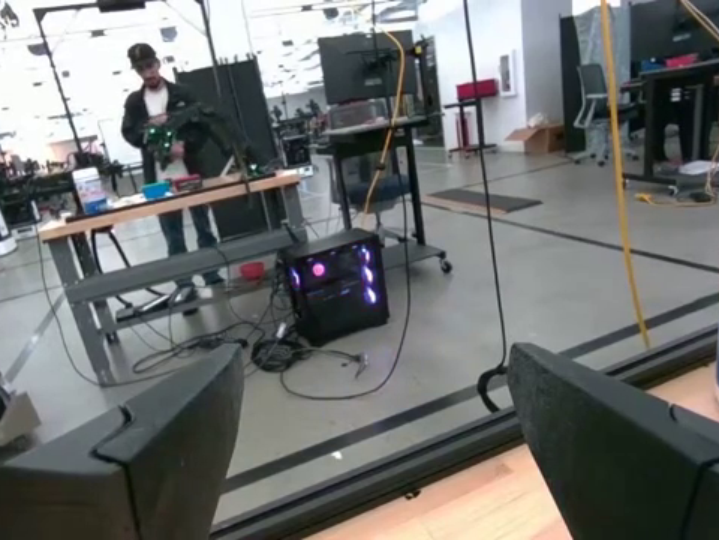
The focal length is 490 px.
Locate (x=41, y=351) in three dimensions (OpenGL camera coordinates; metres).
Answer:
(-1.661, -0.426, -2.408)

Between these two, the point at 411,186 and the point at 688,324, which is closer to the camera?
the point at 688,324

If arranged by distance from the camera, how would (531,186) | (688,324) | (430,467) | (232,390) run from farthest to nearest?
1. (531,186)
2. (688,324)
3. (430,467)
4. (232,390)

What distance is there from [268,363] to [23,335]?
1620mm

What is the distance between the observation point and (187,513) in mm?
74

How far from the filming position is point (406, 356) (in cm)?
195.4

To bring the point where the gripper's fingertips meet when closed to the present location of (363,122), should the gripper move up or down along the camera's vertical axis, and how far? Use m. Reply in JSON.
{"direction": "up", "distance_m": 0.753}

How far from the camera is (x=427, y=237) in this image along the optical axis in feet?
10.63

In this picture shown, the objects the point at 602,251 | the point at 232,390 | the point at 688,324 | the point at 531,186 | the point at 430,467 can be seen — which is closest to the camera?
the point at 232,390

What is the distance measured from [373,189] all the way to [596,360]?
4.321ft

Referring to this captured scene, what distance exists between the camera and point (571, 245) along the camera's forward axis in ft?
9.10

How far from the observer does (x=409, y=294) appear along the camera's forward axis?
249.5 centimetres

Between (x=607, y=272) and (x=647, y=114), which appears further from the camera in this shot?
(x=647, y=114)

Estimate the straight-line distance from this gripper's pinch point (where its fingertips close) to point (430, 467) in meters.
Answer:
0.27

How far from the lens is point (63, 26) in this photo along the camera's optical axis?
10.583ft

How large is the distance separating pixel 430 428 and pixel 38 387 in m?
1.73

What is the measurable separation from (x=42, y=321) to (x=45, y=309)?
22.5 centimetres

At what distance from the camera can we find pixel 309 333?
2182mm

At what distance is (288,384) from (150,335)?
3.173 ft

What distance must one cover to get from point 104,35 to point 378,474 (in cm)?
406.4

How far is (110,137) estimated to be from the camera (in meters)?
3.62

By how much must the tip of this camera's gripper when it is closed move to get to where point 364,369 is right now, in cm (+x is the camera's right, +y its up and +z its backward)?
(1.4, -37.1, -179.7)

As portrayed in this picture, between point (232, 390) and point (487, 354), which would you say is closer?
point (232, 390)

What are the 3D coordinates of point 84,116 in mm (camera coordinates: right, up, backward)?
(-2082, 1163, -3535)

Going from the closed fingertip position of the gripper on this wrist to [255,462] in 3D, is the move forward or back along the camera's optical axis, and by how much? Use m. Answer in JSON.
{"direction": "forward", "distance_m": 1.388}

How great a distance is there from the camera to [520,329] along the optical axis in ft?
6.53

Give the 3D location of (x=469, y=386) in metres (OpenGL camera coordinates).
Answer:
(0.380, -0.404, -1.707)
